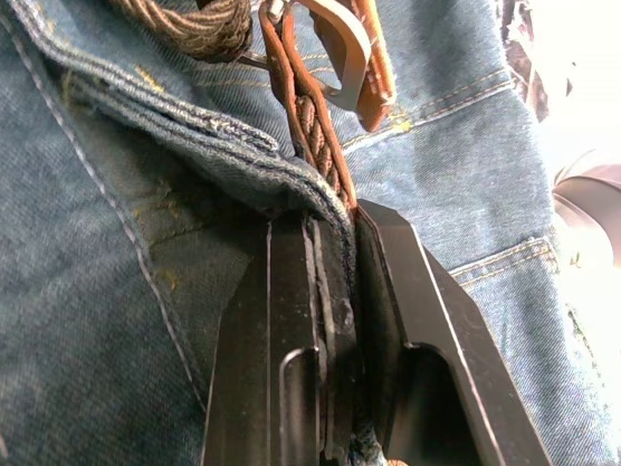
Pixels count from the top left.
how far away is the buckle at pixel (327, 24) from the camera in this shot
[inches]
3.8 inches or so.
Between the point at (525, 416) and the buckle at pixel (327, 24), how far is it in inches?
Approximately 3.3 inches.
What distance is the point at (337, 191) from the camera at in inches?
Close to 3.4 inches.
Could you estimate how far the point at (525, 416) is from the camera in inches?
Estimated at 2.2 inches.
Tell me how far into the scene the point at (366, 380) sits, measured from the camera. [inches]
The camera is 2.7 inches from the point at (366, 380).
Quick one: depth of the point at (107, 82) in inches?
Close to 3.3 inches.
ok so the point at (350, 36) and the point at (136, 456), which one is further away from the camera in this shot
Looks like the point at (350, 36).
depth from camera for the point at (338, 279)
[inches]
It's roughly 2.9 inches from the lens.
